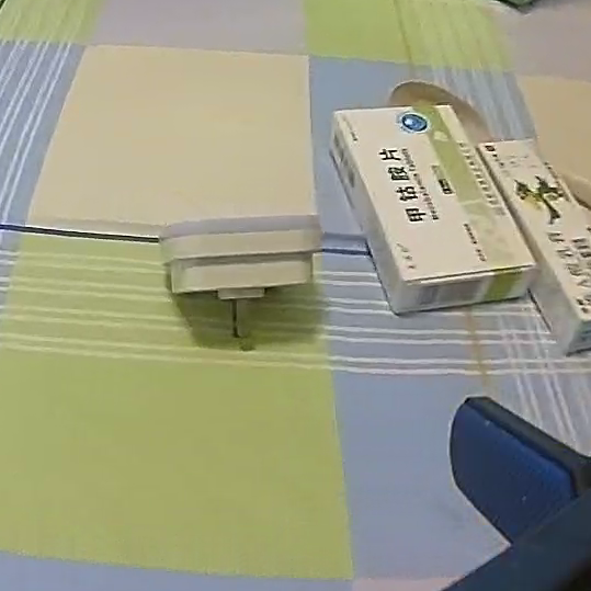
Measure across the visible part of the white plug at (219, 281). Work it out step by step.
Actual size ≈ 5.7 cm
Opposite edges: (169, 283), (310, 279)
Apparent size = √((310 - 169)² + (283 - 279)²) = 141 px
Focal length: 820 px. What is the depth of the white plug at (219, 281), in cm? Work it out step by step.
Distance = focal length · actual size / apparent size = 820 · 5.7 / 141 = 33.1 cm
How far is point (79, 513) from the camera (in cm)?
28.6
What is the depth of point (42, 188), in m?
0.42
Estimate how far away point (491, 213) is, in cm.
38.3
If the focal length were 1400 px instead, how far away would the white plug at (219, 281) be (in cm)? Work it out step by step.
Distance = focal length · actual size / apparent size = 1400 · 5.7 / 141 = 56.6 cm
